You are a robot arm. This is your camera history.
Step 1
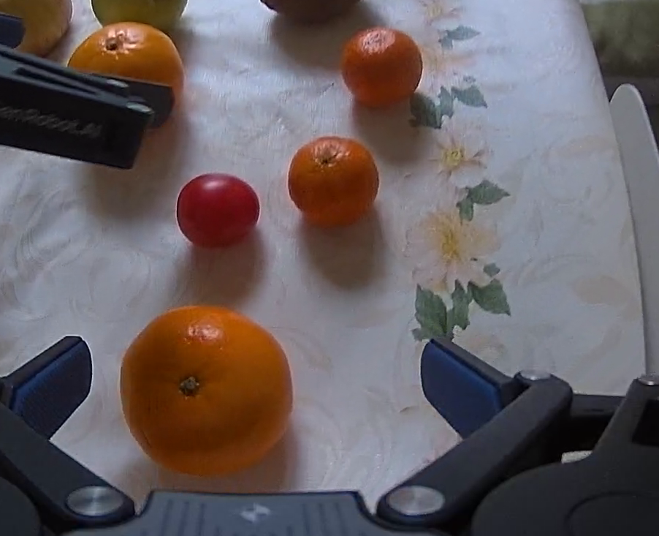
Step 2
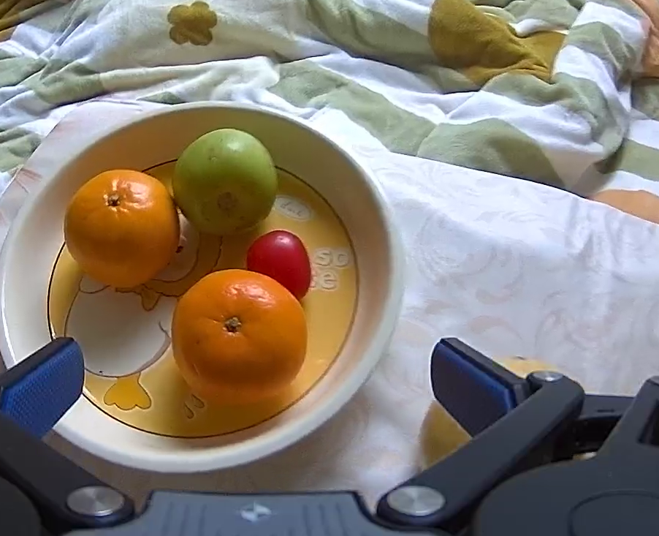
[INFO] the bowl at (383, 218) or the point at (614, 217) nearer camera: The bowl at (383, 218).
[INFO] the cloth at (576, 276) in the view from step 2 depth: 273mm.
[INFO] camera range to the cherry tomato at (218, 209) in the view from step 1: 203mm.
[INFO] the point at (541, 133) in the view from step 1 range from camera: 220mm.
